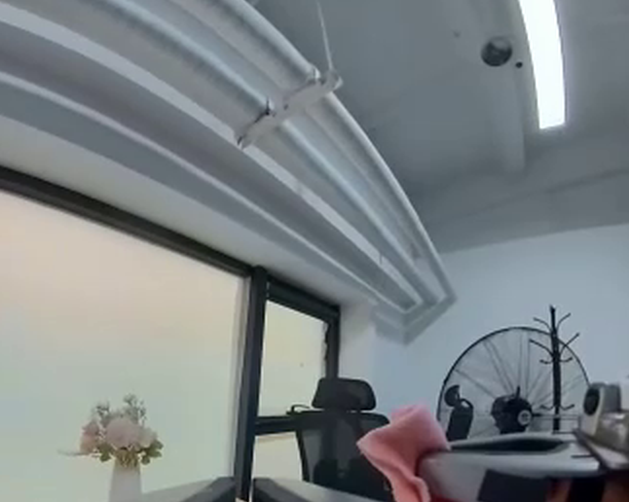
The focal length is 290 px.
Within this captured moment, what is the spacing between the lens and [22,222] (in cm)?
79.2

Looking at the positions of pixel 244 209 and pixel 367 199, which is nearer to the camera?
pixel 244 209

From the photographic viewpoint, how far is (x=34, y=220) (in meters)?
0.831

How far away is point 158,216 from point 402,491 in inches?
50.95

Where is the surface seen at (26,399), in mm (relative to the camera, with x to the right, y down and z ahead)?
(-988, 463, 614)

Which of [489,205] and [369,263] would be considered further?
[489,205]

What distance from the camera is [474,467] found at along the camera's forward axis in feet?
0.444

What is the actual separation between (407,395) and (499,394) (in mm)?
1606

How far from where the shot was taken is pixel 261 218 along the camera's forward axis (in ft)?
4.606

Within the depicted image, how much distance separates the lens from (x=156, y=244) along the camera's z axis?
4.090ft

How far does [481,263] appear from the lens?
286.4 centimetres

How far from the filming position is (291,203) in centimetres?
154.2

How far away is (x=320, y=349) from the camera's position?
210.8 cm

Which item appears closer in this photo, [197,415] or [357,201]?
[197,415]

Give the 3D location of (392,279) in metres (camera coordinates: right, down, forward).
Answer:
(0.640, 0.216, 2.470)

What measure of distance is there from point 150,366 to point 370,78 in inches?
96.78

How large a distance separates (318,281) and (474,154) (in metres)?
2.198

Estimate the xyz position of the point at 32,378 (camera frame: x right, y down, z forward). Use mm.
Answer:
(-978, 393, 658)

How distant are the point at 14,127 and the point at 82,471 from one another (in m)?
1.251

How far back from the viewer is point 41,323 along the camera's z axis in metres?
0.752

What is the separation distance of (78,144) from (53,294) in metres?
0.558

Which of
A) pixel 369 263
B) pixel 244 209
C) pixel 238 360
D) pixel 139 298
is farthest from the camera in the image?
pixel 369 263

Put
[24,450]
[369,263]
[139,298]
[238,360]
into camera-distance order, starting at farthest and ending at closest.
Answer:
[369,263], [238,360], [139,298], [24,450]
